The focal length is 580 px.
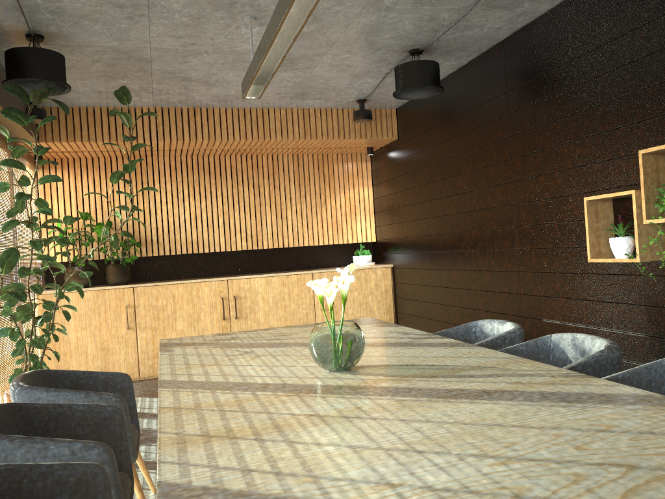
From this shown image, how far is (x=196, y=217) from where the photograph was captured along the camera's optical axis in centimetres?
866

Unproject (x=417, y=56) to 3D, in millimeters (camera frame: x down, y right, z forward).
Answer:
(-1926, 848, 5761)

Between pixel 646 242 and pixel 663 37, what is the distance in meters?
1.38

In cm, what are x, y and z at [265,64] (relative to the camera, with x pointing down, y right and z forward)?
(-130, -47, 406)

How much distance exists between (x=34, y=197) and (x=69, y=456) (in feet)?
20.4

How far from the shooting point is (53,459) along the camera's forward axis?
2305 millimetres

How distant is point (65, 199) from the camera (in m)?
7.97

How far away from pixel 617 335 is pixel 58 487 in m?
3.99

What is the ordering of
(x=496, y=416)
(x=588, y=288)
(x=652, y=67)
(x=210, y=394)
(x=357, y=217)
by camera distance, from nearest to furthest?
(x=496, y=416)
(x=210, y=394)
(x=652, y=67)
(x=588, y=288)
(x=357, y=217)

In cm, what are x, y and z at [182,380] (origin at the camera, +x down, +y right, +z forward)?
(68, -78, 299)

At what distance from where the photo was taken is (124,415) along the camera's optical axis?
10.6ft

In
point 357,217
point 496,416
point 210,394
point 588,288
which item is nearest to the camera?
point 496,416

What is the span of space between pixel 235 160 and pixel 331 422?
22.9 feet

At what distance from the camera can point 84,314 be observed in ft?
24.4

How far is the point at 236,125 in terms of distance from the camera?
753 cm

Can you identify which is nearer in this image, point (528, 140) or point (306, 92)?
point (528, 140)

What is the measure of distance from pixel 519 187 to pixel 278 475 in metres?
4.54

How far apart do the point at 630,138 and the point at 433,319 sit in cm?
380

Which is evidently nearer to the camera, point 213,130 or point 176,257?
point 213,130

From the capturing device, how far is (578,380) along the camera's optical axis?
8.04ft

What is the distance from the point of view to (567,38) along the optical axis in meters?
4.76

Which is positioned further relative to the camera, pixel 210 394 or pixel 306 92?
pixel 306 92

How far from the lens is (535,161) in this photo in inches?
208
